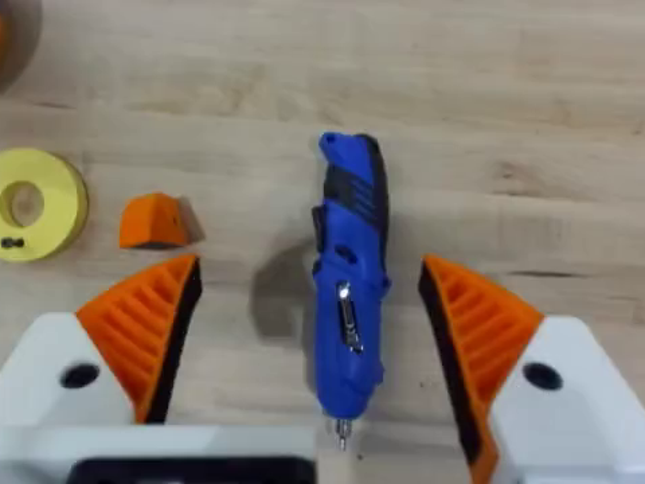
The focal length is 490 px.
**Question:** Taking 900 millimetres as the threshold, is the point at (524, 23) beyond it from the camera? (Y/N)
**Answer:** N

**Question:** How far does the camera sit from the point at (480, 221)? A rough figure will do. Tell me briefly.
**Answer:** About 381 millimetres.

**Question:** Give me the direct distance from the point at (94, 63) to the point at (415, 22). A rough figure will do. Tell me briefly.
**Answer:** Looks like 258 millimetres.

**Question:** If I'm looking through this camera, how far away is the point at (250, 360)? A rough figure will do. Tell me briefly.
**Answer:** Maybe 376 millimetres.

